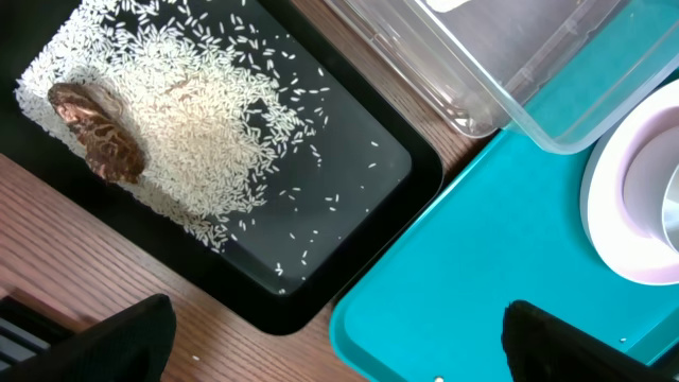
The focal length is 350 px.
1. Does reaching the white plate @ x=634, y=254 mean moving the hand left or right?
right
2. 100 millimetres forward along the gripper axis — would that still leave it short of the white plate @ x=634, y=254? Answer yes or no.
yes
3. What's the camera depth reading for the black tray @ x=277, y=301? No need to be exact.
around 294 millimetres
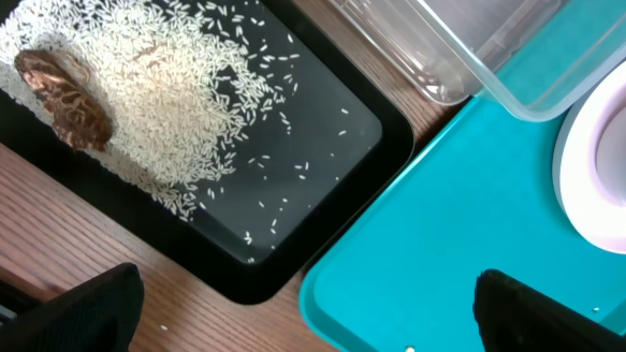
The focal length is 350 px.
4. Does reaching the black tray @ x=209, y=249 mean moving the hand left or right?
left
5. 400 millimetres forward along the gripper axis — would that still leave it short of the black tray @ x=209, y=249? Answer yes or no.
no
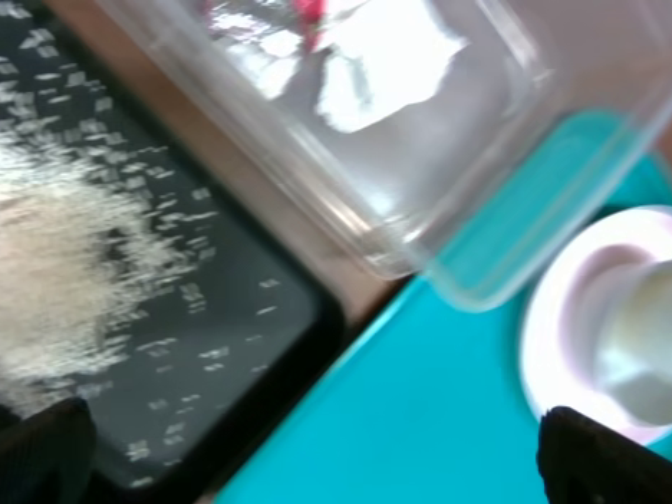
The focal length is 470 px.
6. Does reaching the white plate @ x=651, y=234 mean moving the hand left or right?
right
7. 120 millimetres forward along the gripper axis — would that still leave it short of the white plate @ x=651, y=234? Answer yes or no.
yes
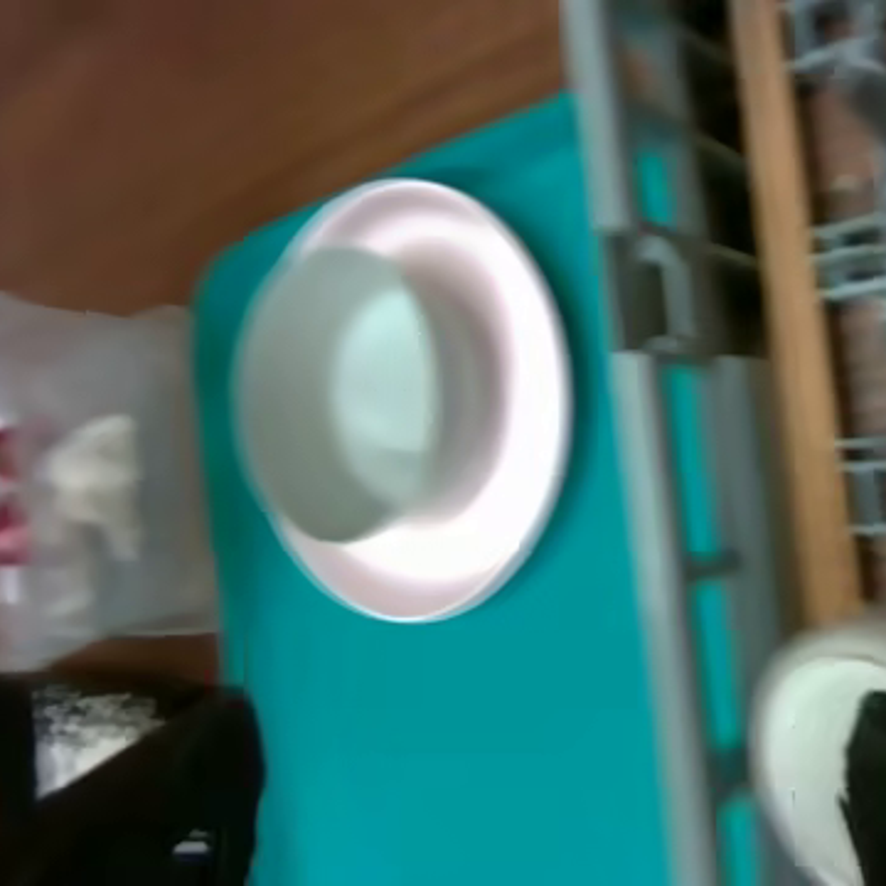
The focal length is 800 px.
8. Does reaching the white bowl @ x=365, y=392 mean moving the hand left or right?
left
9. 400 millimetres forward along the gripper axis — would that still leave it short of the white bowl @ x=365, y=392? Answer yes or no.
no
